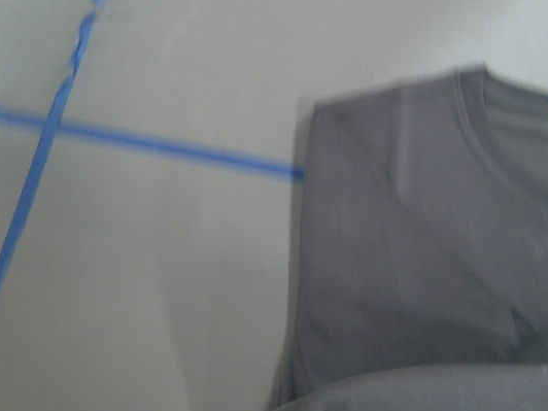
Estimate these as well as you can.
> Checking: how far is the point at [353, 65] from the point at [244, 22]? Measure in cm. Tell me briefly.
About 9.3 cm.
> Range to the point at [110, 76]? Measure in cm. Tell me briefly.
About 35.9 cm.
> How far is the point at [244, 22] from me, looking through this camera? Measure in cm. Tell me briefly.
Around 37.9 cm.
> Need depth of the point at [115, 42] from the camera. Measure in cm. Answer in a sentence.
The depth is 36.7 cm.
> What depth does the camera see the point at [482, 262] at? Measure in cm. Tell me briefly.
Approximately 33.6 cm.
